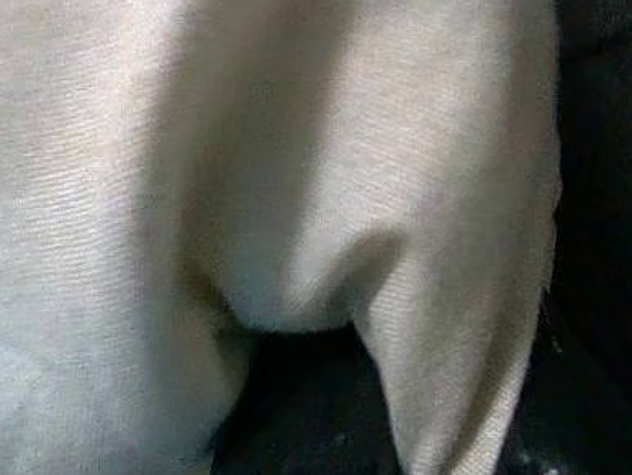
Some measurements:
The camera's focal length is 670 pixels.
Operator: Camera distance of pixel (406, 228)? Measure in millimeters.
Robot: 54mm
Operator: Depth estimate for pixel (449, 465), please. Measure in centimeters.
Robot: 6.0cm
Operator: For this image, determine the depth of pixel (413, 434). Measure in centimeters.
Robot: 5.9cm
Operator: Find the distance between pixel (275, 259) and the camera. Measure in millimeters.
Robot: 58mm
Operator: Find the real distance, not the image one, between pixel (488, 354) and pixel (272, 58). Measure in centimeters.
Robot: 3.2cm
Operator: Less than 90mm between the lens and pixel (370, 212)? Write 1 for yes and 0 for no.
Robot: 1
